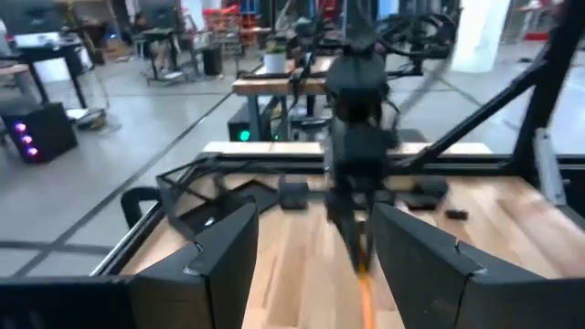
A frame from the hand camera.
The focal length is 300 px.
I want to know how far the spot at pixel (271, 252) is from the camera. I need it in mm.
Close to 465 mm.
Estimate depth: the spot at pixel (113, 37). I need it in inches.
I'd estimate 205.4 in.
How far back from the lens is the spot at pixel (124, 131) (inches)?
About 136.0 in from the camera.
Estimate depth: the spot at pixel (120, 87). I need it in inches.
The spot at pixel (120, 87) sits about 202.1 in away.
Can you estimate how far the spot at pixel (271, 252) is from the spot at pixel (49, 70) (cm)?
Just about 475.6 cm.
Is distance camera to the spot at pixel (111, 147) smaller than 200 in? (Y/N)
Y
